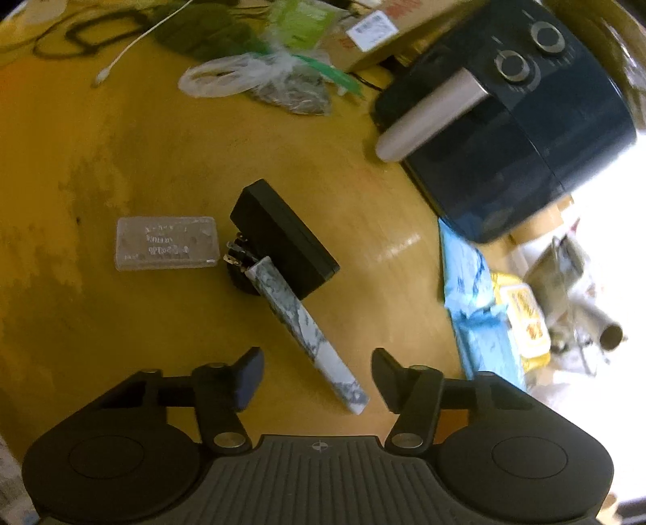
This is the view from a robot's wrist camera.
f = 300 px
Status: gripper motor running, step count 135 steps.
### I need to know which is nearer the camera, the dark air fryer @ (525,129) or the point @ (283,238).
point @ (283,238)

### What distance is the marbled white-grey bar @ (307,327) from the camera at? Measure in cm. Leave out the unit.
17.4

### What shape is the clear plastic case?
Rectangular with rounded corners

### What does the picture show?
A black gripper faces a cluttered yellowish-brown tabletop with a dark air fryer, a clear plastic case, a black block, a marbled bar and some plastic packages.

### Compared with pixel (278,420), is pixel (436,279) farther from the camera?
yes

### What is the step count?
The step count is 135 steps.

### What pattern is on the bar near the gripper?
It has a grey and white marbled pattern.

